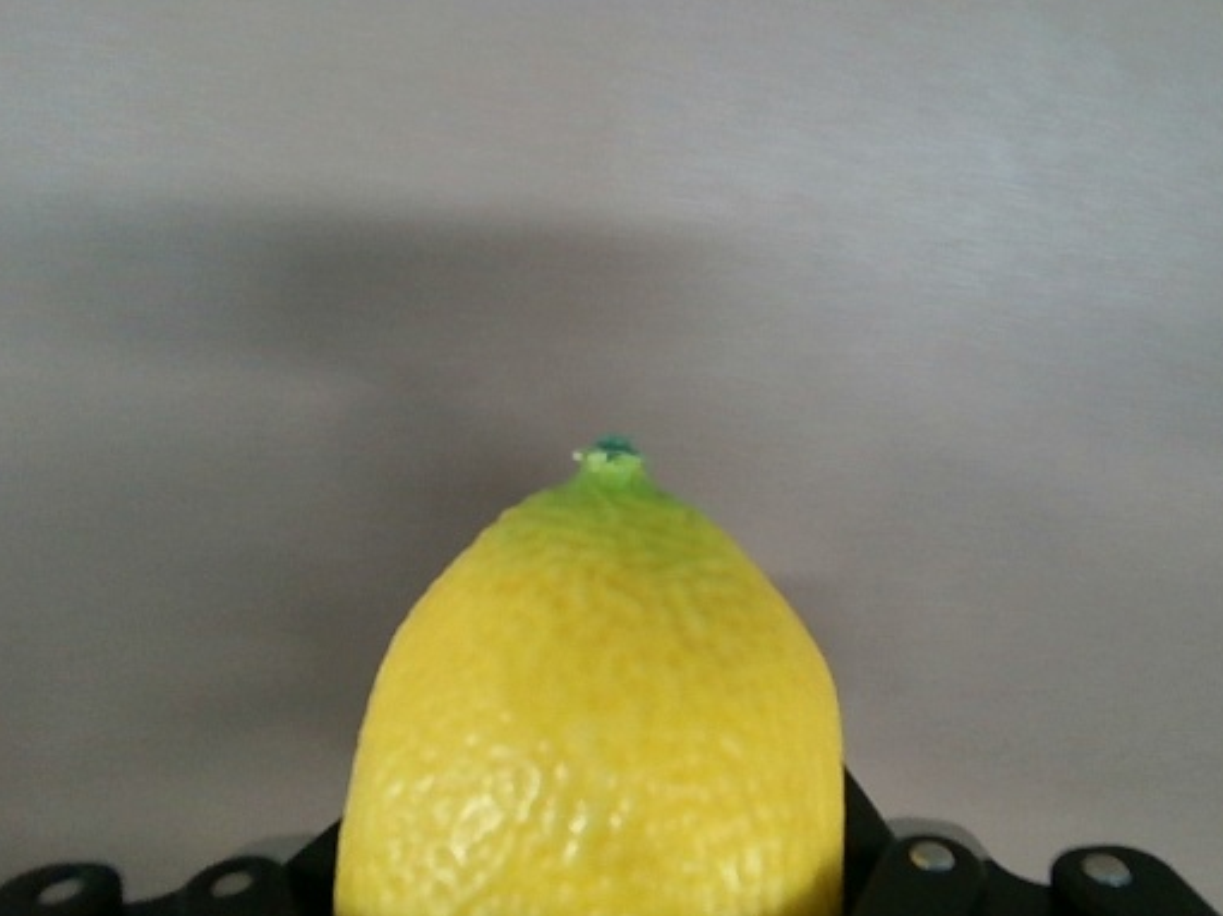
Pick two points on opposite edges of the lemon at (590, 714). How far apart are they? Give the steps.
True span: about 5.8 cm
Edge pixels: (365, 714), (838, 714)
Apparent span = 838 - 365 = 473 px
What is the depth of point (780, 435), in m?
0.216
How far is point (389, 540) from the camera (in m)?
0.220
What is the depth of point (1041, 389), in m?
0.214
